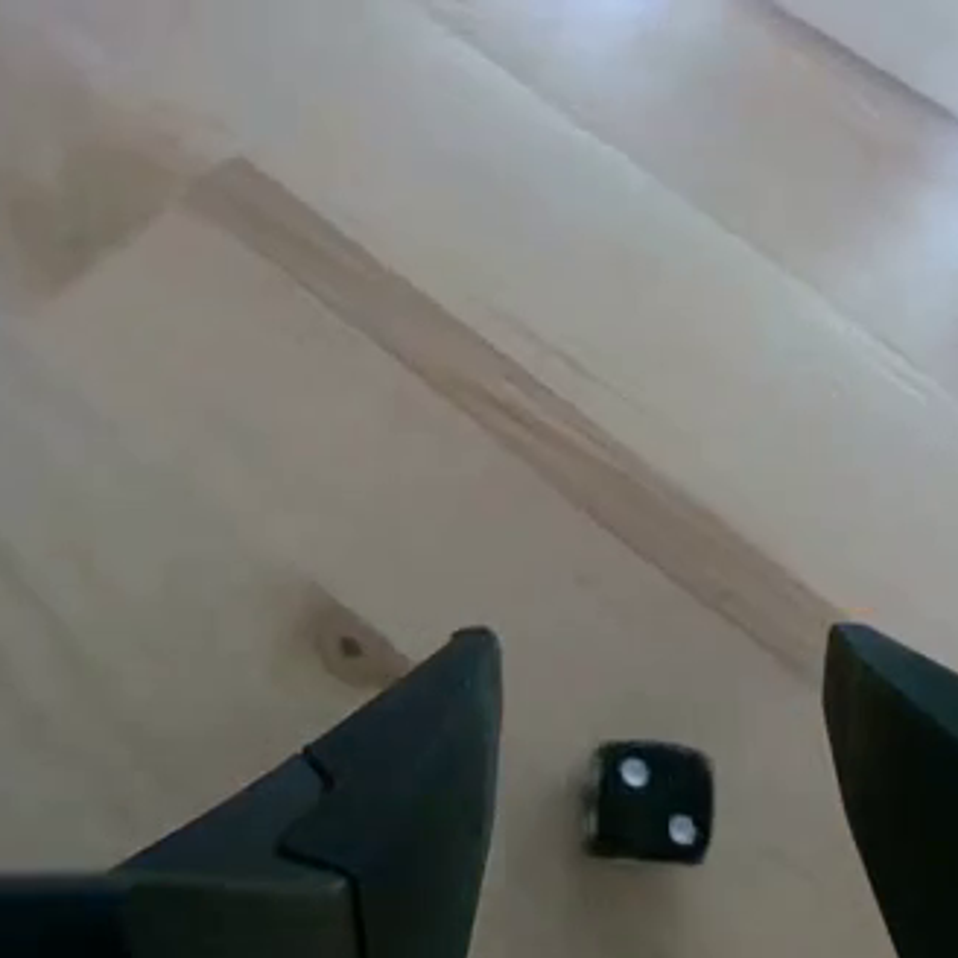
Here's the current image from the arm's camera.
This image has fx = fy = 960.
How far above or below the gripper's pointing line is the small black die seen at (652, 801) in the wrist camera image (cm)?
-> Down 1.4 cm.
What's the horizontal offset of the small black die seen at (652, 801) from the tool tip in this view (cm)?
-> Left 0.4 cm.
